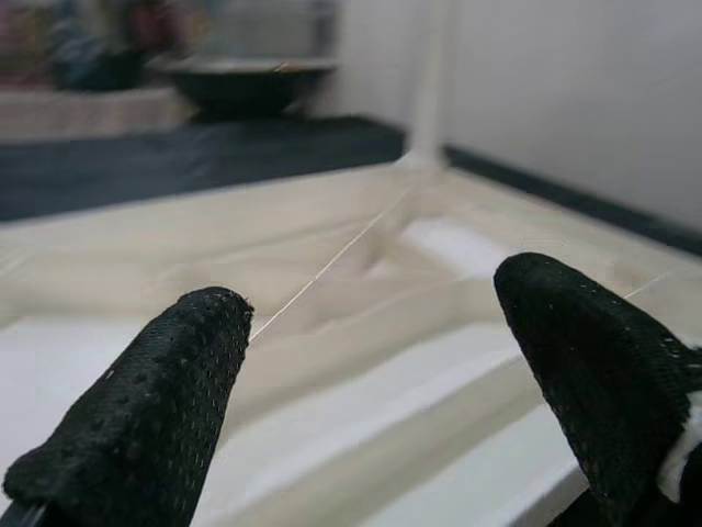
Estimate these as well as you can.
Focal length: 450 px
Measured from the camera, the surface at (13,81) is 98.5 cm away.
From the look of it, the surface at (579,405) is 7.5 cm from the camera.
Depth-wise, of the surface at (338,119) and the surface at (595,371), the nearer is the surface at (595,371).
Seen from the camera, the surface at (554,286) lies at a depth of 8.2 cm.
Seen from the camera, the surface at (553,384) lies at a depth of 8.4 cm.
The depth of the surface at (612,387) is 6.7 cm.
